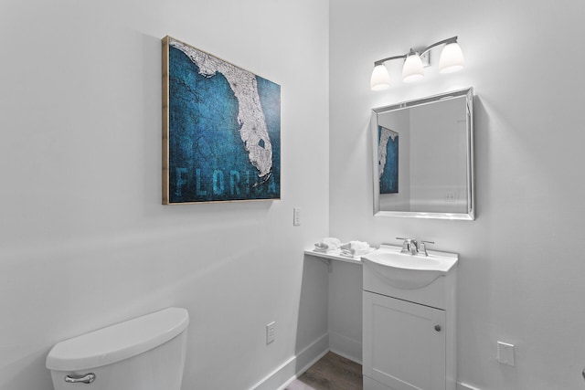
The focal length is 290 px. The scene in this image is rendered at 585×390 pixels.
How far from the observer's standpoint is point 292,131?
1915 millimetres

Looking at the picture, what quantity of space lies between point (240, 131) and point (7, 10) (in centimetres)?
89

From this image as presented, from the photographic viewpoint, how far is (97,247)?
3.40 feet

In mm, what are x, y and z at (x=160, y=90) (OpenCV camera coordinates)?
(-553, -436, 1210)

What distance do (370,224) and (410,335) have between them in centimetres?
77

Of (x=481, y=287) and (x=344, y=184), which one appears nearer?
(x=481, y=287)

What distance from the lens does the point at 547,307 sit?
1443 mm

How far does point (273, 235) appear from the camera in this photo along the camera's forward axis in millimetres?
1776

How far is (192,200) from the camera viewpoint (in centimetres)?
128

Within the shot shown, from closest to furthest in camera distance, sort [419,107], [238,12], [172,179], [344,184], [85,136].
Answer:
[85,136], [172,179], [238,12], [419,107], [344,184]

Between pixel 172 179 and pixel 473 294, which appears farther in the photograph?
pixel 473 294

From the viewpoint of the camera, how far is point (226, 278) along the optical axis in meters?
1.48

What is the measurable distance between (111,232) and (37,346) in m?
0.40

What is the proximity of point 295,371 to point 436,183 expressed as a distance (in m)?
1.55

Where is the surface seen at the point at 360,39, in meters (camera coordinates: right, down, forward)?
(0.50, -1.14, 2.13)

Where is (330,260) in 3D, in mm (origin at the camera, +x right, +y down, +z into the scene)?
(299, 518, 2273)

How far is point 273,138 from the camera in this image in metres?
1.71

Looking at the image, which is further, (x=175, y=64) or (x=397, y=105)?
(x=397, y=105)

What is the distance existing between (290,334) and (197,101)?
154cm

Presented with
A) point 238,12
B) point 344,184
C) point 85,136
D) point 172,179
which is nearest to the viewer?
point 85,136

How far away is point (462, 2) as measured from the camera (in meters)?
1.69

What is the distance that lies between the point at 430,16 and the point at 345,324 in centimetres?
220

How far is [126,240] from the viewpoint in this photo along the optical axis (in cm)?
111
